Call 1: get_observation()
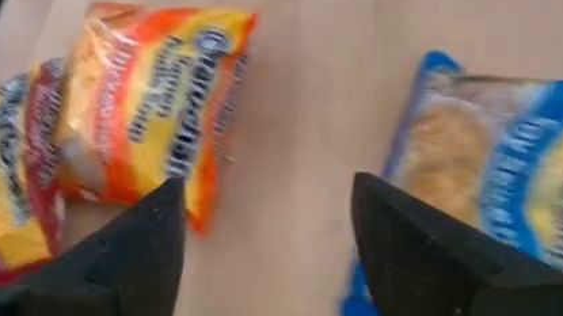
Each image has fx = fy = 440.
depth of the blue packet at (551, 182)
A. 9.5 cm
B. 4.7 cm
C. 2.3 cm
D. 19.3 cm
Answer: D.
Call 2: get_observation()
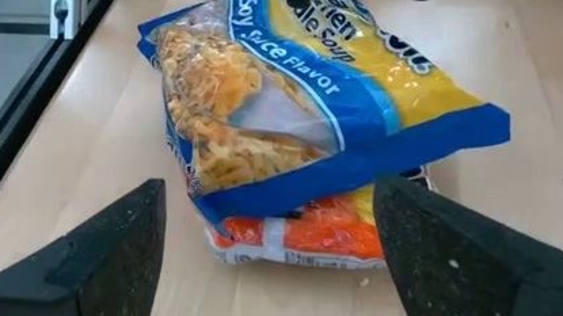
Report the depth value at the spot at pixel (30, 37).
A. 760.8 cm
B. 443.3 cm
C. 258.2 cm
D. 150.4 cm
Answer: D.
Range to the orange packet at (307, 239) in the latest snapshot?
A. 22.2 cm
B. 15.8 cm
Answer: B.
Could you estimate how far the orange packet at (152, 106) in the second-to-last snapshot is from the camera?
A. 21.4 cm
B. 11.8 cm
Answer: A.
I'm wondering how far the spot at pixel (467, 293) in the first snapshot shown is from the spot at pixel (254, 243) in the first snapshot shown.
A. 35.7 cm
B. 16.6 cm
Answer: B.
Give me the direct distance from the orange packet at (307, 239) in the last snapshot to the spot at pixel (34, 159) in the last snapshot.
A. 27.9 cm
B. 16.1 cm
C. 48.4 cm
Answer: B.
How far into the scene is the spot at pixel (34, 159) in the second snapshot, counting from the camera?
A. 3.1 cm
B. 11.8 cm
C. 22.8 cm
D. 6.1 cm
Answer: C.
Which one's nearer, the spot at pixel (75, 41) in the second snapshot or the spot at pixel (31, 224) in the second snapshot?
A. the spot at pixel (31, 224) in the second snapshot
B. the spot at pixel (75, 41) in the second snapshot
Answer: A.
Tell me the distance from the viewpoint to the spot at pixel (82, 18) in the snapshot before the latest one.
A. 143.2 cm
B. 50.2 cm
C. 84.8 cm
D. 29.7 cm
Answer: D.
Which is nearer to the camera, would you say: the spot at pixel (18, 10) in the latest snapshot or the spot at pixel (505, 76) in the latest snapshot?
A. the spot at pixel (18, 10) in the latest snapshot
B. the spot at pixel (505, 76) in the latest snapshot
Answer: B.
